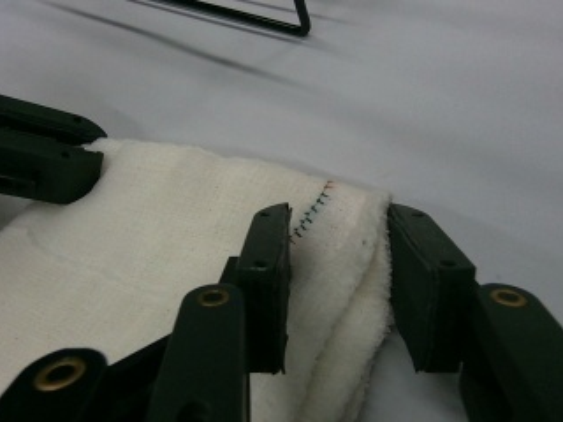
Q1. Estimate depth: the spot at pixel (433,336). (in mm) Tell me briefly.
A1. The spot at pixel (433,336) has a depth from the camera of 69 mm.

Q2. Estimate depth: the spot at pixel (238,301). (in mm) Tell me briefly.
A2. The spot at pixel (238,301) has a depth from the camera of 65 mm.

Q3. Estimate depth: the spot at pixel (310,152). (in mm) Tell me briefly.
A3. The spot at pixel (310,152) has a depth from the camera of 138 mm.

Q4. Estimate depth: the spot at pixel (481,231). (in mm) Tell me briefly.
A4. The spot at pixel (481,231) has a depth from the camera of 107 mm.

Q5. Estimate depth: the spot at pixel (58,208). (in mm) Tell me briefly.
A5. The spot at pixel (58,208) has a depth from the camera of 140 mm.

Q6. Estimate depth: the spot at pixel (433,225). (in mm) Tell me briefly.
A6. The spot at pixel (433,225) has a depth from the camera of 81 mm.

